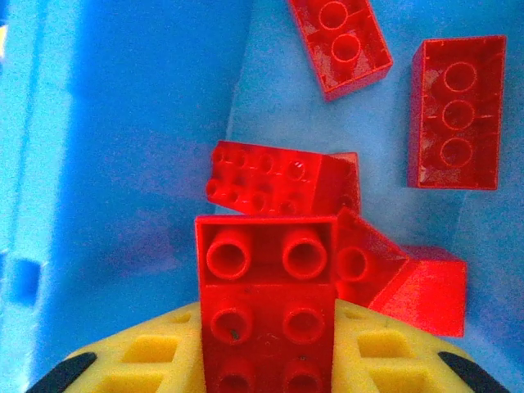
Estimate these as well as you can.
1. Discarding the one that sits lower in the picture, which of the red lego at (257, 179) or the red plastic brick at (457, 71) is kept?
the red plastic brick
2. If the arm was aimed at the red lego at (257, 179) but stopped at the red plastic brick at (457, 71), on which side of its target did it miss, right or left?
right
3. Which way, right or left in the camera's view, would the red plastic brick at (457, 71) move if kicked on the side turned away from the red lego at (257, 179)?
left
